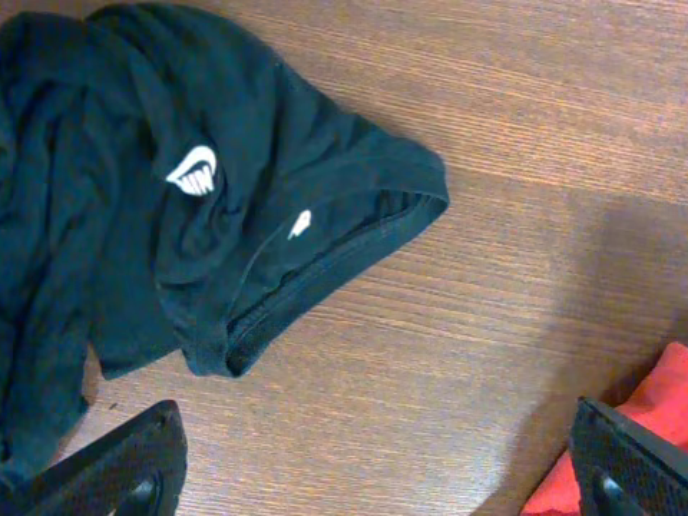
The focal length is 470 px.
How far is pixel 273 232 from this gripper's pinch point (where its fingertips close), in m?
0.173

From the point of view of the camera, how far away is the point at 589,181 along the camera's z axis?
0.278 metres

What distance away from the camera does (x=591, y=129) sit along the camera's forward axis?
0.912ft

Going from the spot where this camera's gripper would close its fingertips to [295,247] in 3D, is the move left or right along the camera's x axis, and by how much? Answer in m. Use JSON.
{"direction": "left", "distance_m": 0.033}

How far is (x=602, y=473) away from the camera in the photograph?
79 mm

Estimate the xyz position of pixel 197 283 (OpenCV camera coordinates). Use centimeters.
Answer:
(-8.2, 1.4, 26.9)

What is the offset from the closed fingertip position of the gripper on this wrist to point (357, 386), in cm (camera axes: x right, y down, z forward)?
(0.2, 4.4, 18.7)

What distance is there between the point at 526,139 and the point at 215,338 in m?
0.220

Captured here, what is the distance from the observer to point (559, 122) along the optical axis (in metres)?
0.279

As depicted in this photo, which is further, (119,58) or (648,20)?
(648,20)

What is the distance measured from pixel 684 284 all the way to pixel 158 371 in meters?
0.330

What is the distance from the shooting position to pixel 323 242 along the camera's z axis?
26.9cm

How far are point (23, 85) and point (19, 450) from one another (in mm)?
194

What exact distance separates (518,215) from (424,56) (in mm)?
113

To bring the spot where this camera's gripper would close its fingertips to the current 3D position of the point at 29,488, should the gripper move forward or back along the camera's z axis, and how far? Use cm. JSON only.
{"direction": "back", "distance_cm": 3.0}

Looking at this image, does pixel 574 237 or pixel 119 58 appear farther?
pixel 574 237

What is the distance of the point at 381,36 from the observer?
0.924ft

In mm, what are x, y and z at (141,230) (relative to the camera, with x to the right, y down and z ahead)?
(-116, -16, 277)

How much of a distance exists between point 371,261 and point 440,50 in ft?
0.446

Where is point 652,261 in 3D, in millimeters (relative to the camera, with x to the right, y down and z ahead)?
(195, 2, 277)

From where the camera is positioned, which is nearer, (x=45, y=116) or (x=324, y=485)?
(x=45, y=116)

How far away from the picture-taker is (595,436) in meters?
0.081

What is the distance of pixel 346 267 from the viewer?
0.896 feet

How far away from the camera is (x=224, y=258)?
0.265 m

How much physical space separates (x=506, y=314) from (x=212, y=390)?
18.4cm
